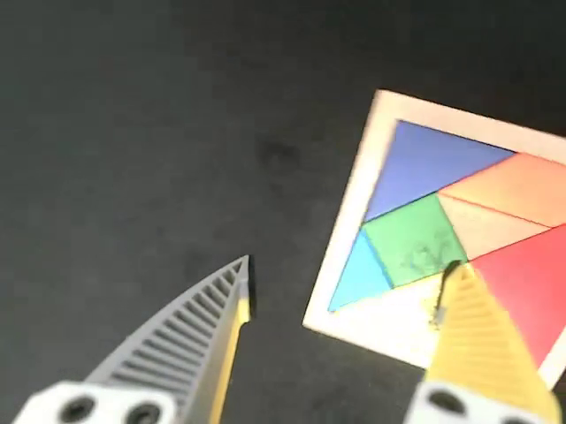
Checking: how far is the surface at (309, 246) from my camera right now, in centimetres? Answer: 19.1 cm
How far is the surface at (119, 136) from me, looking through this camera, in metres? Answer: 0.191 m
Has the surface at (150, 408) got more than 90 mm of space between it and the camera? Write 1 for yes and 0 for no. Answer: 0
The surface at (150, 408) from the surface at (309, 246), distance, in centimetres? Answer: 12.7 cm
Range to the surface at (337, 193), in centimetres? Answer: 17.9 cm
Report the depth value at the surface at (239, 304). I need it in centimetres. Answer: 11.4 cm
